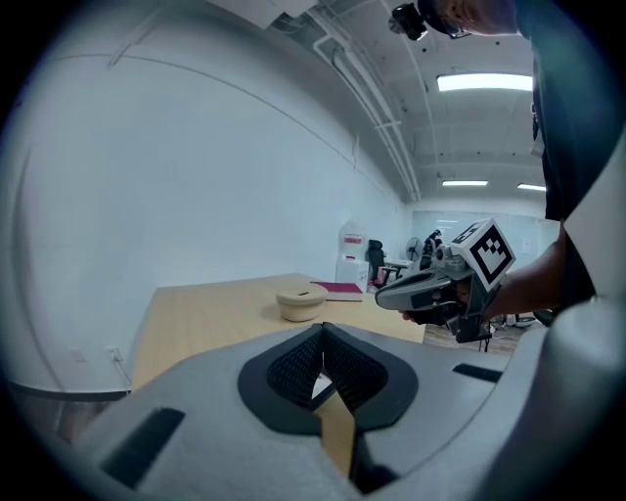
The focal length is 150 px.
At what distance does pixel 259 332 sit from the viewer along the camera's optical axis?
1.353 ft

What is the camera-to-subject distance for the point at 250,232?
0.951 m

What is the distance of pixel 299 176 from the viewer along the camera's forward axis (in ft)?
3.952

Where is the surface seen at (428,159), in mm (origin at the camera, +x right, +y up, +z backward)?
(3101, 2521, -3105)

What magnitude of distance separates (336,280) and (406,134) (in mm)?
3460

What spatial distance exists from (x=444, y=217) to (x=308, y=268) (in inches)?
187.93

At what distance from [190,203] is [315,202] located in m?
1.015

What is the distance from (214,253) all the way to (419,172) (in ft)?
17.570

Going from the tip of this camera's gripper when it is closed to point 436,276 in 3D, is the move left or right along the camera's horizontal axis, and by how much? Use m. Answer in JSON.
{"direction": "right", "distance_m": 0.167}

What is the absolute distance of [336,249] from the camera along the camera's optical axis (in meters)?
1.691

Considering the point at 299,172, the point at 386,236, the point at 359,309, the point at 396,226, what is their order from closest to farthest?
the point at 359,309
the point at 299,172
the point at 386,236
the point at 396,226

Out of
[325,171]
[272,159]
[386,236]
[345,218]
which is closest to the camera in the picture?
[272,159]

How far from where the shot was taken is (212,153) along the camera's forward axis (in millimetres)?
688

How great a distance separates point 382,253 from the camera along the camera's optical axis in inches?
95.85

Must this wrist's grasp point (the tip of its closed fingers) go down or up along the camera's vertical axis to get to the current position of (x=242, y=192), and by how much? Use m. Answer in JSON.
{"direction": "up", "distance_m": 0.440}

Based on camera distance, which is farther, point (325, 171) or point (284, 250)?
point (325, 171)

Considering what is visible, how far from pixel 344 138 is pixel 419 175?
11.754ft

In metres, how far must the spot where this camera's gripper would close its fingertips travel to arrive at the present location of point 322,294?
0.473

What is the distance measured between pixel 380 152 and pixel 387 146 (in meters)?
0.716

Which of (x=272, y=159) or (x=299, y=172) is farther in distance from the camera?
(x=299, y=172)

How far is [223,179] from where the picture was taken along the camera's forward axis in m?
0.771

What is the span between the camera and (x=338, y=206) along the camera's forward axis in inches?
65.09

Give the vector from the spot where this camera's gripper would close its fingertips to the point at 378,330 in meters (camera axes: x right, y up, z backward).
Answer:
(0.209, -0.224, -0.352)

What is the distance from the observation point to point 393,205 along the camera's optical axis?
328.9 centimetres

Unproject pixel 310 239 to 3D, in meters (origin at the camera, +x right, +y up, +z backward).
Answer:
(-0.052, 0.112, -1.365)

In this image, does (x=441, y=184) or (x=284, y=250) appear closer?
(x=284, y=250)

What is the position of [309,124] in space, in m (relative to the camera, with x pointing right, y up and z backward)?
(-0.066, 1.263, -1.209)
